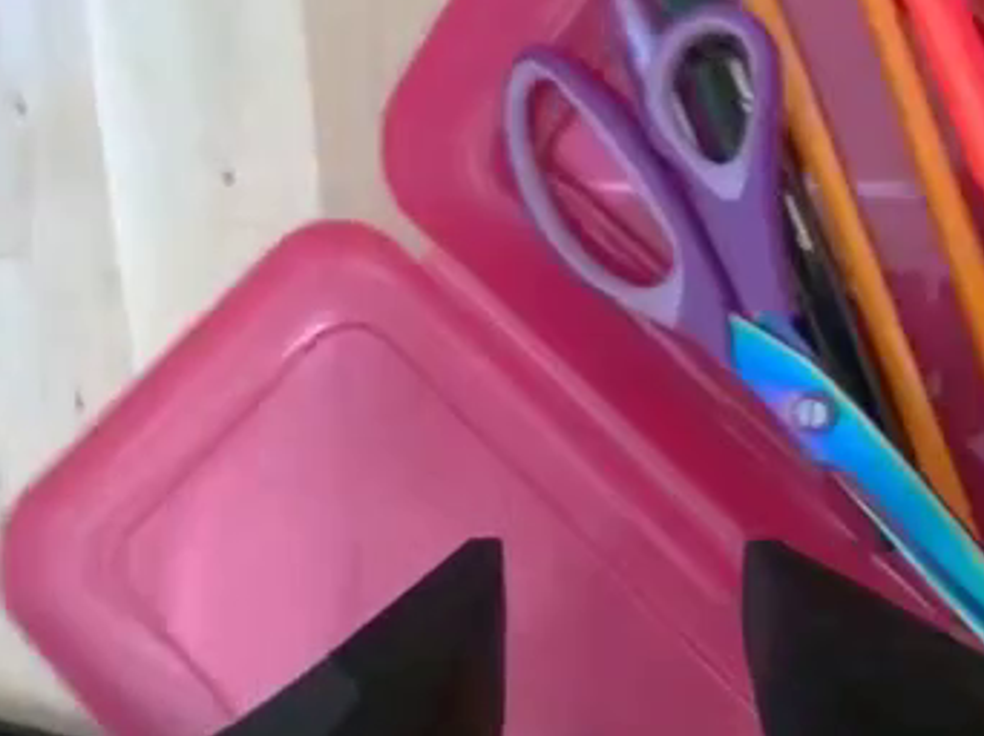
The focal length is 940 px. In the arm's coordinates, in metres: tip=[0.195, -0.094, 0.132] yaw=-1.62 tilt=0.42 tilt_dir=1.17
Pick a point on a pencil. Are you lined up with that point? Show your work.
Pencil: at (812, 142)
Going straight down, the gripper lands at: (787, 408)
Gap right in the image ≈ 0.001 m
Gap up in the image ≈ 0.060 m
Image right, in the arm's axes = (cos(yaw), sin(yaw)) = (cos(-1.62), sin(-1.62)) = (-0.049, -0.999)
Image up, in the arm's axes = (-sin(yaw), cos(yaw)) = (0.999, -0.049)
Move = gap right * image right + gap up * image up = 0.001 * (-0.049, -0.999) + 0.060 * (0.999, -0.049) = (0.060, -0.004) m
New position = tip + move = (0.195, -0.094) + (0.060, -0.004) = (0.255, -0.098) m
Distance to move = sqrt(0.060^2 + (-0.004)^2) = 0.060 m
Lined up (within 0.02 m)? 0.060 >= 0.02, so no
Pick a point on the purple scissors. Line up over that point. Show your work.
Purple scissors: at (712, 196)
Going straight down, the gripper lands at: (787, 408)
Gap right in the image ≈ -0.021 m
Gap up in the image ≈ 0.048 m
Image right, in the arm's axes = (cos(yaw), sin(yaw)) = (cos(-1.62), sin(-1.62)) = (-0.049, -0.999)
Image up, in the arm's axes = (-sin(yaw), cos(yaw)) = (0.999, -0.049)
Move = gap right * image right + gap up * image up = -0.021 * (-0.049, -0.999) + 0.048 * (0.999, -0.049) = (0.049, 0.019) m
New position = tip + move = (0.195, -0.094) + (0.049, 0.019) = (0.244, -0.075) m
Distance to move = sqrt(0.049^2 + 0.019^2) = 0.053 m
Lined up before the move (within 0.02 m)? 0.053 >= 0.02, so no
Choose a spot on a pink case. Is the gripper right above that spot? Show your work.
Pink case: at (404, 403)
Going straight down, the gripper lands at: (787, 408)
Gap right in the image ≈ -0.101 m
Gap up in the image ≈ -0.006 m
Image right, in the arm's axes = (cos(yaw), sin(yaw)) = (cos(-1.62), sin(-1.62)) = (-0.049, -0.999)
Image up, in the arm's axes = (-sin(yaw), cos(yaw)) = (0.999, -0.049)
Move = gap right * image right + gap up * image up = -0.101 * (-0.049, -0.999) + (-0.006) * (0.999, -0.049) = (-0.001, 0.101) m
New position = tip + move = (0.195, -0.094) + (-0.001, 0.101) = (0.194, 0.007) m
Distance to move = sqrt((-0.001)^2 + 0.101^2) = 0.101 m
Lined up (within 0.02 m)? 0.101 >= 0.02, so no
